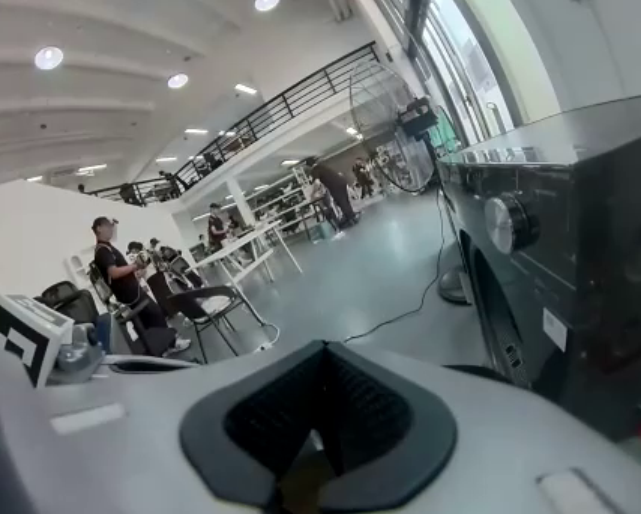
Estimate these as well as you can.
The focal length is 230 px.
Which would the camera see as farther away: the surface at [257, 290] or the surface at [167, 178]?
surface at [167, 178]
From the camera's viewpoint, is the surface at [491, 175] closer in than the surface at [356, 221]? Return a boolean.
true
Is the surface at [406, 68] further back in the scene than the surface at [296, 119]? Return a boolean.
false
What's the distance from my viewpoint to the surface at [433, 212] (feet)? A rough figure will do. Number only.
9
